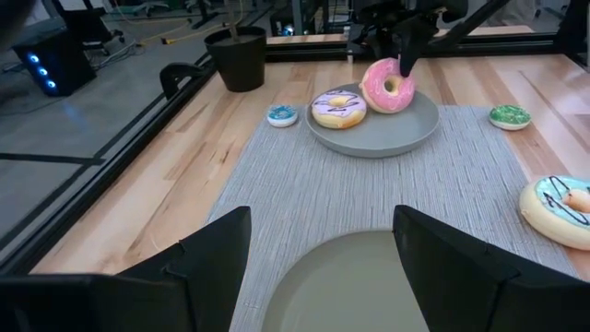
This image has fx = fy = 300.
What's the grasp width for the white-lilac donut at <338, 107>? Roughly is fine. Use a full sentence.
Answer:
In reality, the white-lilac donut at <338, 107> is 81 mm wide.
